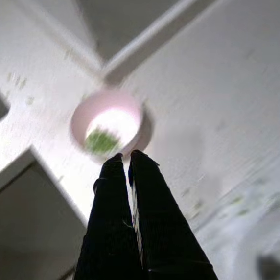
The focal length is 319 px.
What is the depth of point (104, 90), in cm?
51.7
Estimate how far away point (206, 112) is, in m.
0.50
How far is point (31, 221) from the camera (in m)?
0.79
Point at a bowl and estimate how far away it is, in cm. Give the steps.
Position in the image: (107, 120)
Edges: (71, 124), (141, 124)
Size in pixels = 141 - 71 = 70 px
Real size ~ 11.5 cm
Depth = focal length * real size / size in pixels = 319 * 11.5 / 70 = 52.4 cm
